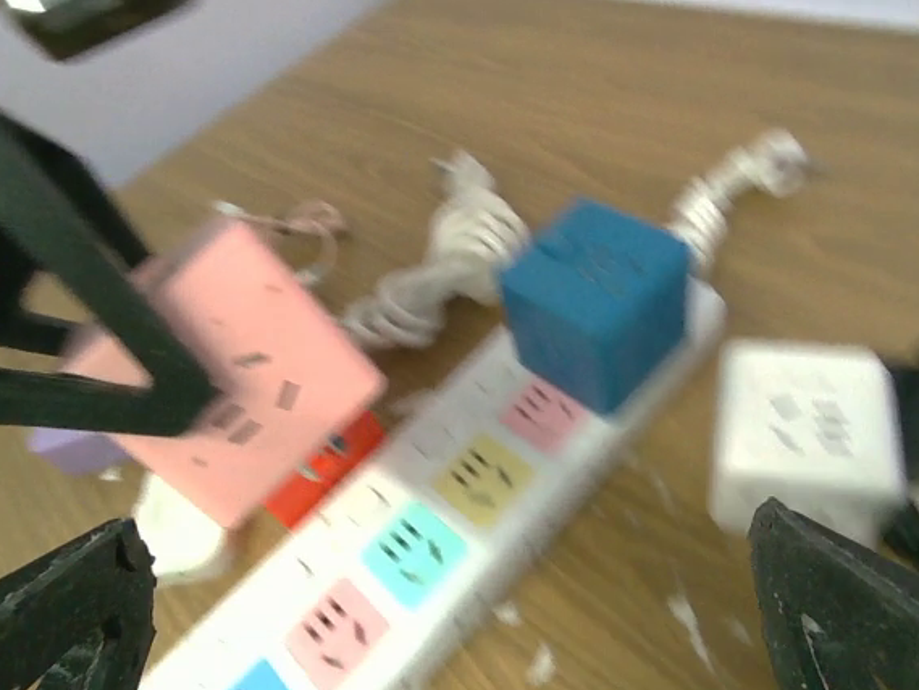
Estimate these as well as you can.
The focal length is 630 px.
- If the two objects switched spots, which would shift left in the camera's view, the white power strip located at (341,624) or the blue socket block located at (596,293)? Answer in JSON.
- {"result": "the blue socket block"}
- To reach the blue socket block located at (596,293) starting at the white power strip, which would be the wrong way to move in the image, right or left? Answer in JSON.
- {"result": "left"}
